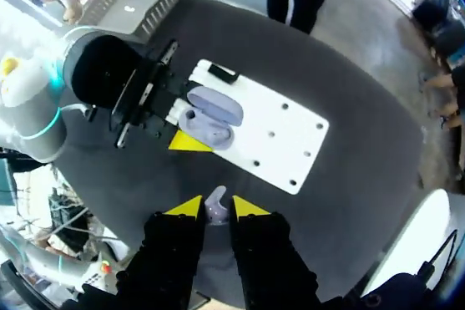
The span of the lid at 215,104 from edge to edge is 2.1 cm.
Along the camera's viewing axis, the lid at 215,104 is 13.1 cm out.
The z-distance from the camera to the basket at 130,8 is 40.6 cm.
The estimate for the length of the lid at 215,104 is 4.6 cm.
